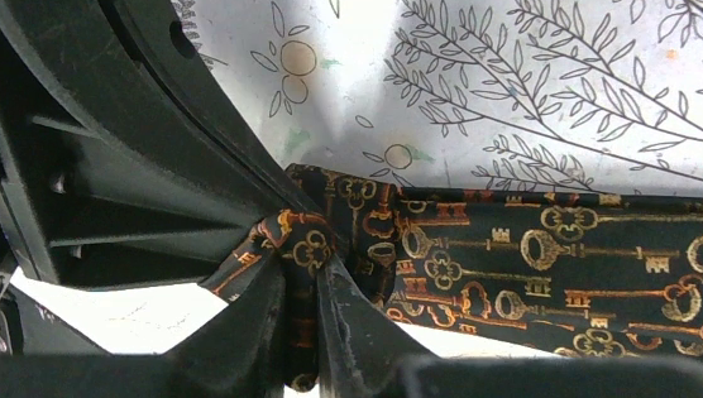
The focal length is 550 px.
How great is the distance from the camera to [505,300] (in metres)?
0.15

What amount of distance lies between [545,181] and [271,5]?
94 millimetres

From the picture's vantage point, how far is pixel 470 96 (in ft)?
0.49

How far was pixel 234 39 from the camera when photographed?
0.574 ft

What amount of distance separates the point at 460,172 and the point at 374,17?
0.05m

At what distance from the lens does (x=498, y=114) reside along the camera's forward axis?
0.15 meters

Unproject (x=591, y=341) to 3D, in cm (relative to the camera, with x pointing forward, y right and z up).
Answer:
(14.8, 6.2, -3.7)

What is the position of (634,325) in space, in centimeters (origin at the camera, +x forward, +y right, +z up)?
(14.1, 7.0, -3.1)

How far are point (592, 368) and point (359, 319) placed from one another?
61mm

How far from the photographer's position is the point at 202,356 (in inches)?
2.93

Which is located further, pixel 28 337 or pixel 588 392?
pixel 28 337

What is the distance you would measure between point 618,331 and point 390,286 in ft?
0.20

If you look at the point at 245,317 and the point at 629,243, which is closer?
the point at 245,317

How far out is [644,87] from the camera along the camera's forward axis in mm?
130

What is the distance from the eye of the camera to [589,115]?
138 millimetres

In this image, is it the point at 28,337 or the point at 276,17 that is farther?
the point at 28,337

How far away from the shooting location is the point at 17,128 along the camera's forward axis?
10.0 centimetres
